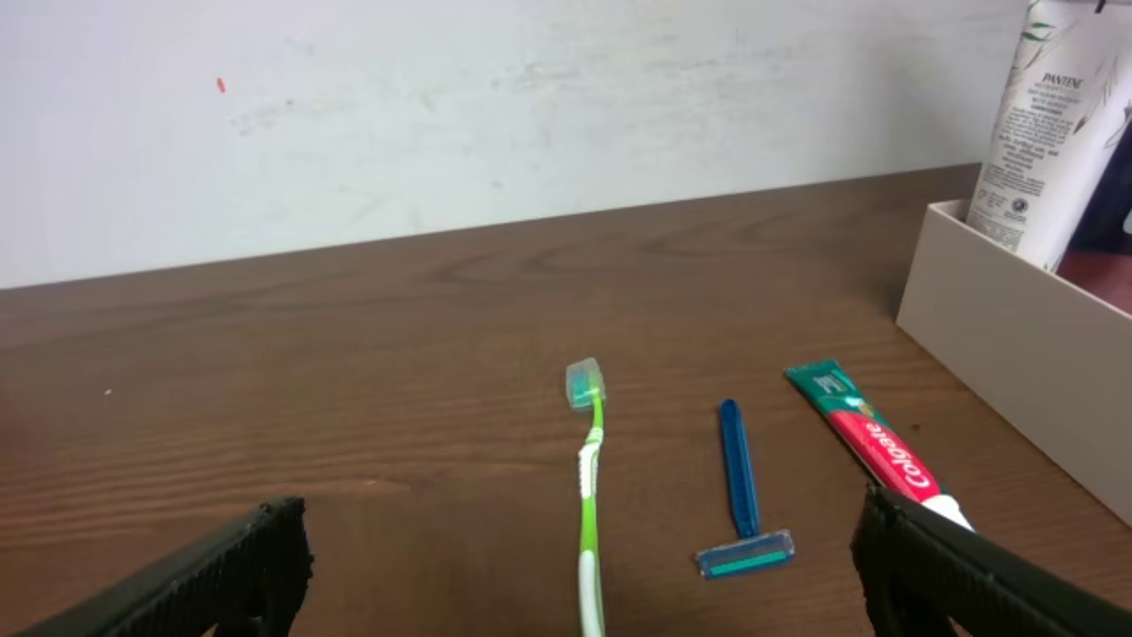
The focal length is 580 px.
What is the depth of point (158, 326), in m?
0.49
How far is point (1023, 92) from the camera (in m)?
0.30
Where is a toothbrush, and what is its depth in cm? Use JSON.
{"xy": [584, 374], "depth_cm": 37.3}
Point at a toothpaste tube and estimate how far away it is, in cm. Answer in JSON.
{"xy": [819, 379], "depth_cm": 35.1}
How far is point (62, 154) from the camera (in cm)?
51.9
